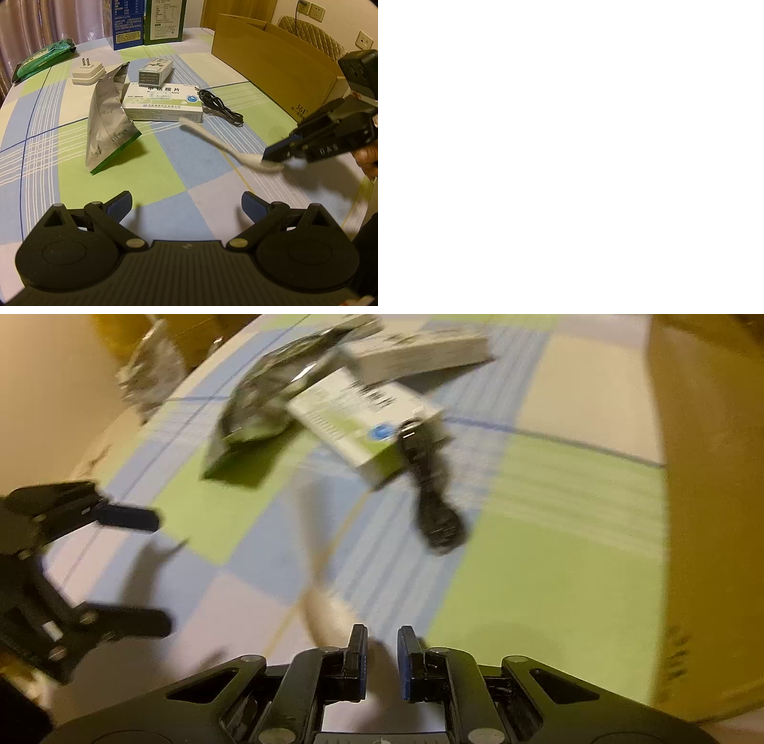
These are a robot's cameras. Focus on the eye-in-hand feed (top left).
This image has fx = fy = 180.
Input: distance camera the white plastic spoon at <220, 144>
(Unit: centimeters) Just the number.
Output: 24.3
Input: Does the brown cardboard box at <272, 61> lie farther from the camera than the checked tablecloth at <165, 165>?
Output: yes
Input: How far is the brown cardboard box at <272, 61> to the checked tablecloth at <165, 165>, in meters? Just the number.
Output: 0.294
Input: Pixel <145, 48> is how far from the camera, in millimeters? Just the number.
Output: 436
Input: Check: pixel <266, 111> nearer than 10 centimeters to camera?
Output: no
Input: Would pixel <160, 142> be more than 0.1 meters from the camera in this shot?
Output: yes
